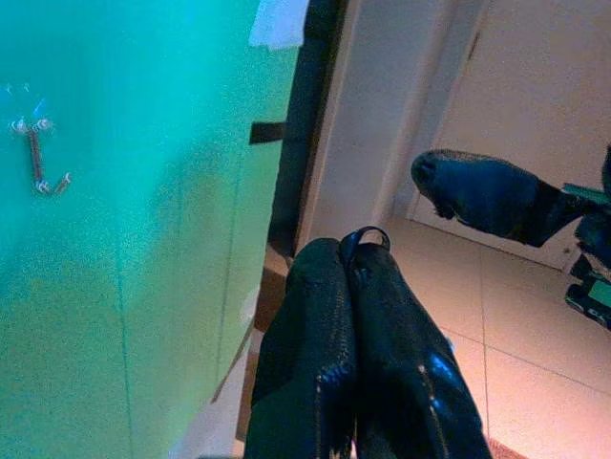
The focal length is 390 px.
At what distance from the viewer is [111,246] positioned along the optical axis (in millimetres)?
195

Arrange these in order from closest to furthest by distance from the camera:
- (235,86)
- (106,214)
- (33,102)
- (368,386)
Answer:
1. (368,386)
2. (33,102)
3. (106,214)
4. (235,86)

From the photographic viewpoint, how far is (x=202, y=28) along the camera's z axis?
0.684 ft

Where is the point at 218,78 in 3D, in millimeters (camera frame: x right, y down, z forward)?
(-55, -92, 238)

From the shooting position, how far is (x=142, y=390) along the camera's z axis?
0.874 feet

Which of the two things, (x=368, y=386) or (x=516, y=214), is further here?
(x=516, y=214)

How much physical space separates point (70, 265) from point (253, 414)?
15.0cm

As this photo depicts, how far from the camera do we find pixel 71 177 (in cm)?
15.9

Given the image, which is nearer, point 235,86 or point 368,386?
point 368,386

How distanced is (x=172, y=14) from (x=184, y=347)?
0.785 feet

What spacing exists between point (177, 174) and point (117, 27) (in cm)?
8.7

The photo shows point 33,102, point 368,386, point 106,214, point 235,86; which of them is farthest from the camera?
point 235,86

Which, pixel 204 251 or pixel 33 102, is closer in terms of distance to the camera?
pixel 33 102

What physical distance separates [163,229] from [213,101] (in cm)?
8.5

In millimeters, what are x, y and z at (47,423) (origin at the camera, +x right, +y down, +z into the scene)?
(-128, 95, 190)

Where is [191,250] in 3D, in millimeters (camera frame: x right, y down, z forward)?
(-82, 15, 272)

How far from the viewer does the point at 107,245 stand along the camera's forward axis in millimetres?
192

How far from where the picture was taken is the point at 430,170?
6.05 inches

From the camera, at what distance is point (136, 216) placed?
20.6cm

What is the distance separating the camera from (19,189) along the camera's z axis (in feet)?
0.461

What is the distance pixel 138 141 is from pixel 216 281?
0.549 ft

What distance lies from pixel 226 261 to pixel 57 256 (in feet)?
0.594

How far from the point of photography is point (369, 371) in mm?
61
